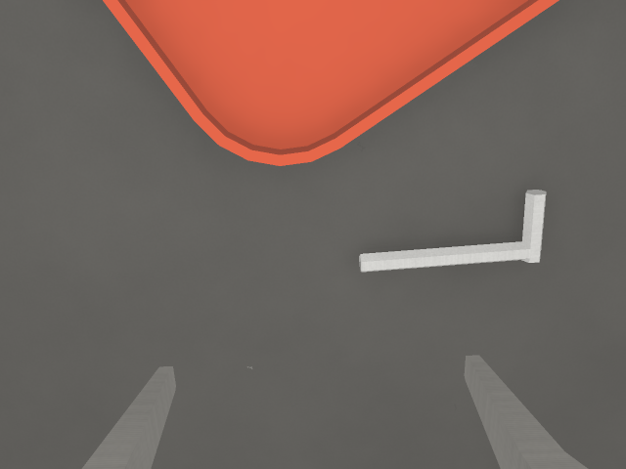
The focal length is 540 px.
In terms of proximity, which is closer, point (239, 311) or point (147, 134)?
point (147, 134)

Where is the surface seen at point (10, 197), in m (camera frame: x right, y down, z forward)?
(-0.115, -0.014, 0.207)

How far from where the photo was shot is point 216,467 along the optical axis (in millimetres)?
256

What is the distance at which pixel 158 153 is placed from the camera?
8.00 inches

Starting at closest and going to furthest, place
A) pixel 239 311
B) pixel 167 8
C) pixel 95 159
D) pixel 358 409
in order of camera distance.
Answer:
pixel 167 8, pixel 95 159, pixel 239 311, pixel 358 409

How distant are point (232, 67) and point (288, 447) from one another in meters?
0.171

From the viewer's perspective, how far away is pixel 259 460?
0.256m

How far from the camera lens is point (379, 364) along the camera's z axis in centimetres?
24.0

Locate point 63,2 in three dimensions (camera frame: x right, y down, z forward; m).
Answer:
(-0.084, -0.078, 0.184)

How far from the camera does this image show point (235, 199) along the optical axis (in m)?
0.211

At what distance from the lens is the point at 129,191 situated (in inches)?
8.18

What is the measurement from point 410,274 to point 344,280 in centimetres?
2.7

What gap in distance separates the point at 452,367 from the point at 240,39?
0.163 metres

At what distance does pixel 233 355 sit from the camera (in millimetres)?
235

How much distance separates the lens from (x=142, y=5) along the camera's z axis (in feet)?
0.598

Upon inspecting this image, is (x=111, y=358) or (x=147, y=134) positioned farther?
(x=111, y=358)

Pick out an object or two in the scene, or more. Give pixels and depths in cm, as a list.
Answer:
- hex key [470, 252]: 21.5 cm

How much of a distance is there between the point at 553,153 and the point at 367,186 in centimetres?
7.2
